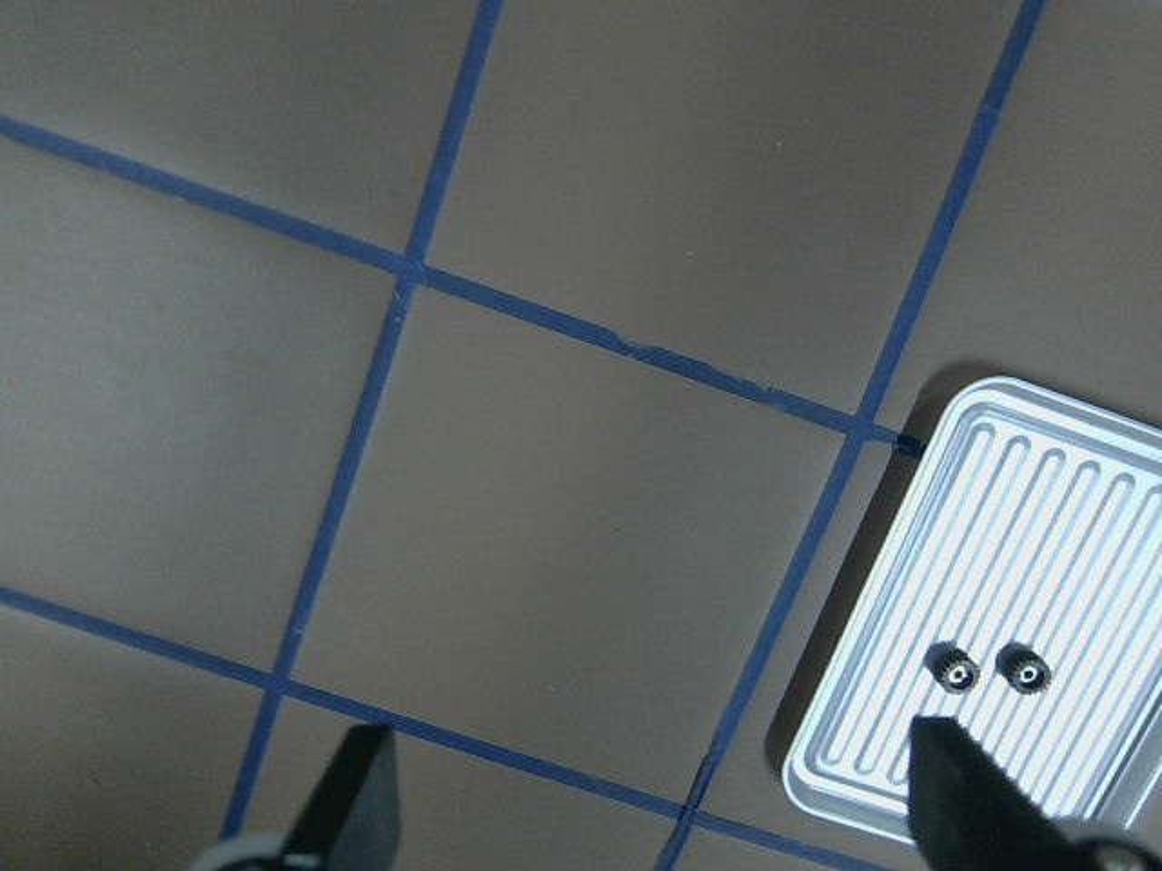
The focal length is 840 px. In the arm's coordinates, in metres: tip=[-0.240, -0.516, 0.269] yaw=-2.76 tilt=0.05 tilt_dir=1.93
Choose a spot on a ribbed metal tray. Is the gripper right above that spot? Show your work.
Ribbed metal tray: pixel (1023, 539)
Where the gripper would land: (609, 460)
Error right in the picture: about 0.214 m
Error up in the picture: about -0.048 m
Picture right, in the arm's axes = (cos(yaw), sin(yaw)) = (cos(-2.76), sin(-2.76)) = (-0.928, -0.372)
Picture up, in the arm's axes = (-sin(yaw), cos(yaw)) = (0.372, -0.928)
Move = error right * picture right + error up * picture up = 0.214 * (-0.928, -0.372) + (-0.048) * (0.372, -0.928) = (-0.216, -0.035) m
Goal = tip + move = (-0.240, -0.516) + (-0.216, -0.035) = (-0.456, -0.551) m
Length of the move = sqrt((-0.216)^2 + (-0.035)^2) = 0.219 m
Lined up (within 0.02 m)? 0.219 >= 0.02, so no
